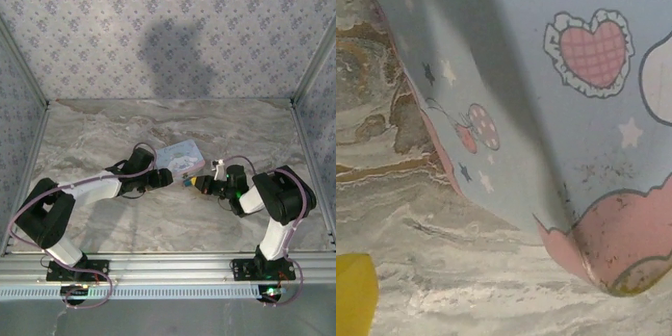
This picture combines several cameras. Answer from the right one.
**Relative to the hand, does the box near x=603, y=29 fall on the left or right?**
Right, that's it.

